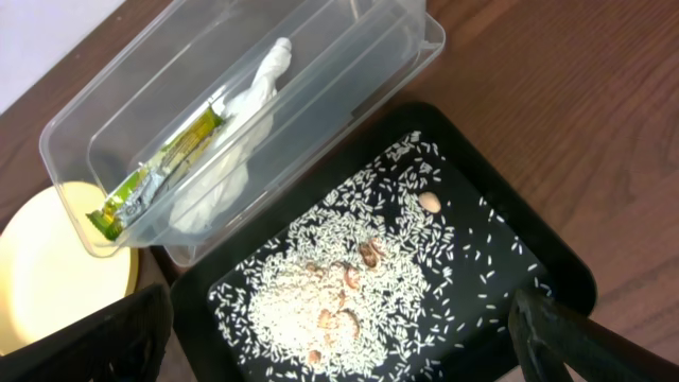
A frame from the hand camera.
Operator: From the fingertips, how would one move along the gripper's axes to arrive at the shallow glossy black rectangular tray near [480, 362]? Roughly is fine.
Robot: 4 inches to the right, 6 inches down, 4 inches forward.
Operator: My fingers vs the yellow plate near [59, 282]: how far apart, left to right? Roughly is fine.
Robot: 11 inches to the left.
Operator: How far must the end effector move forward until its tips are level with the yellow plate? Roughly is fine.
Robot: 8 inches.
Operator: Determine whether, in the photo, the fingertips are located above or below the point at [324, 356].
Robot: Above.
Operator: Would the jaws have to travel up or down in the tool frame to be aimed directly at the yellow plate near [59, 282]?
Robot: Down.
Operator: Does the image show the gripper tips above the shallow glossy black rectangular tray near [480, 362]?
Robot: Yes.
